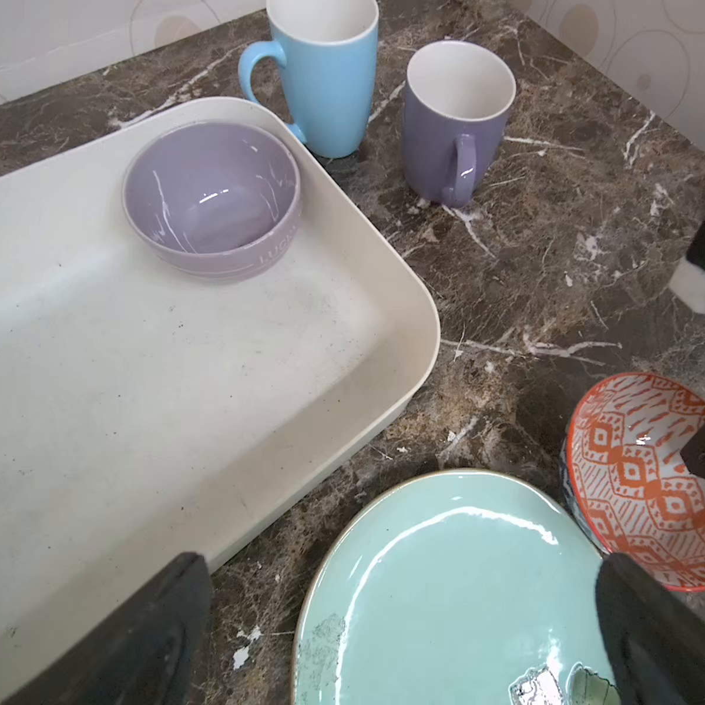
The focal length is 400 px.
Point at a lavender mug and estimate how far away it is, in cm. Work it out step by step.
Position in the image: (459, 79)
Opposite edges: (404, 107), (502, 138)
Size in pixels = √((502 - 404)² + (138 - 107)²) = 103 px
Real size ≈ 7.9 cm
Depth = focal length × real size / size in pixels = 400 × 7.9 / 103 = 30.7 cm
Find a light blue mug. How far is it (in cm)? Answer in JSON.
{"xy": [318, 89], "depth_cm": 30.8}
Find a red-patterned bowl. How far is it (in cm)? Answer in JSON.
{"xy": [659, 515], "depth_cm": 25.6}
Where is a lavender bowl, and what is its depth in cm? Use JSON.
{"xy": [212, 184], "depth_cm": 30.3}
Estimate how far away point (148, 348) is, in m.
0.286
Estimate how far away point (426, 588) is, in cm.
25.0
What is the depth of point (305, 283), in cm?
32.0
